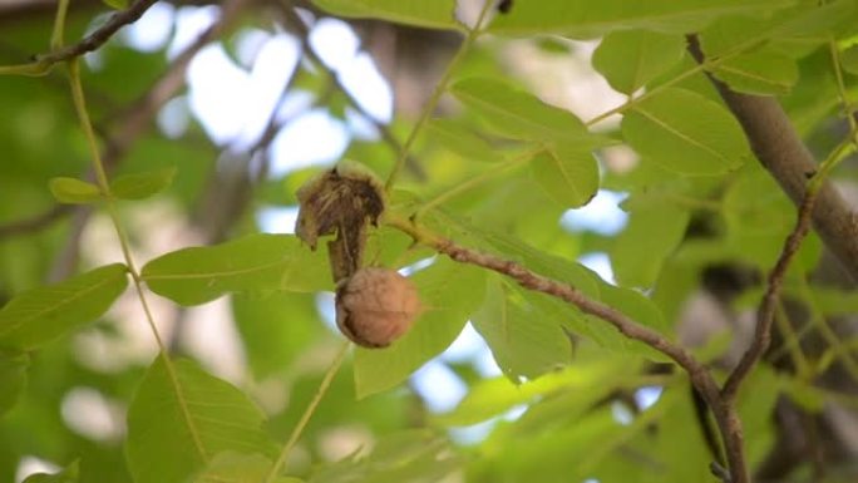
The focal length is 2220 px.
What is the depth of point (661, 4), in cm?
94.1
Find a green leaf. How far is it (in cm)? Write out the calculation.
Position in the image: (237, 269)
Edge pixels: (144, 276), (325, 261)
Size in the image = √((325 − 144)² + (276 − 261)²) = 182 px
Actual size ≈ 8.2 cm
Depth = focal length × actual size ÷ size in the image = 2220 × 8.2 ÷ 182 = 100.0 cm
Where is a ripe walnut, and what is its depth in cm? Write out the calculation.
Position in the image: (376, 306)
Edge pixels: (336, 321), (417, 292)
Size in the image = √((417 − 336)² + (321 − 292)²) = 86 px
Actual size ≈ 3.4 cm
Depth = focal length × actual size ÷ size in the image = 2220 × 3.4 ÷ 86 = 87.8 cm
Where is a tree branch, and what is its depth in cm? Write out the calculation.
Position in the image: (772, 299)
Edge pixels: (731, 399), (814, 191)
Size in the image = √((814 − 731)² + (399 − 191)²) = 224 px
Actual size ≈ 10.1 cm
Depth = focal length × actual size ÷ size in the image = 2220 × 10.1 ÷ 224 = 100.1 cm
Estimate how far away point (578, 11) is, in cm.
94.2
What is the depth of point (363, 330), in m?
0.90
